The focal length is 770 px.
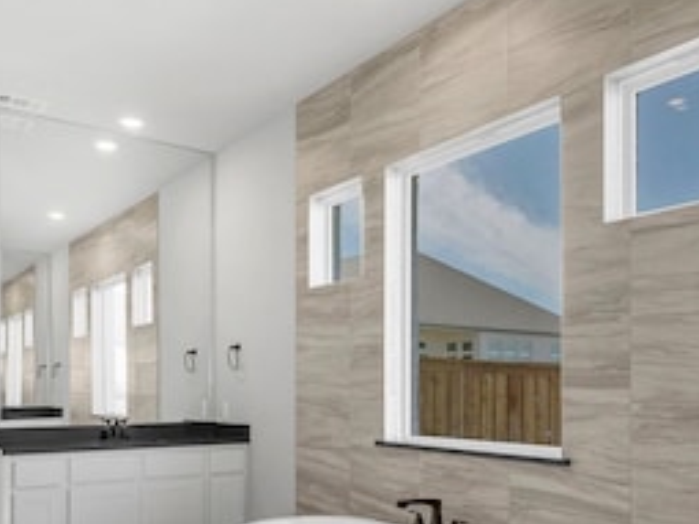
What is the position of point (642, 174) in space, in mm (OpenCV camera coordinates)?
(1053, -300, 2803)

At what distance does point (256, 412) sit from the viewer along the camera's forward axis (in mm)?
4766

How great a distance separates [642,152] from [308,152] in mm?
2089

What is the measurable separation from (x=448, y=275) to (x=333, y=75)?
1262 mm

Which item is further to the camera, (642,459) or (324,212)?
(324,212)

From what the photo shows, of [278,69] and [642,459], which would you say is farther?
[278,69]

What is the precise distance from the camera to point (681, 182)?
8.71ft

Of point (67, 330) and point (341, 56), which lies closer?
point (341, 56)

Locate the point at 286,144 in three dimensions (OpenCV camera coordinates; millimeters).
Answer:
(-362, -666, 4731)

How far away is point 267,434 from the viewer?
464 centimetres

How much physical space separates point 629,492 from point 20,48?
11.3 ft

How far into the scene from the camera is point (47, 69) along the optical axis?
425 centimetres

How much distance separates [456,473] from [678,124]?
1619 millimetres

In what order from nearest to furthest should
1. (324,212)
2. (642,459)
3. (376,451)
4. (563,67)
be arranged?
(642,459) < (563,67) < (376,451) < (324,212)

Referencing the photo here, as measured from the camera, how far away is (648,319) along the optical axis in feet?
8.29

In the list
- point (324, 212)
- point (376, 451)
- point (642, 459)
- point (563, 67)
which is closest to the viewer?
point (642, 459)

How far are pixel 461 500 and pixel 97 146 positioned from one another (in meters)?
3.32

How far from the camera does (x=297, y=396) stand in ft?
14.3

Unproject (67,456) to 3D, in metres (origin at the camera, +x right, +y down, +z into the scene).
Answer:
(-1.57, 1.10, 4.26)

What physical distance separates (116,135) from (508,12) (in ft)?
9.45

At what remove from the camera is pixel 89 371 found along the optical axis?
16.2 feet

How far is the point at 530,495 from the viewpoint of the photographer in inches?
113

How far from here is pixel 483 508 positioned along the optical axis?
3085mm
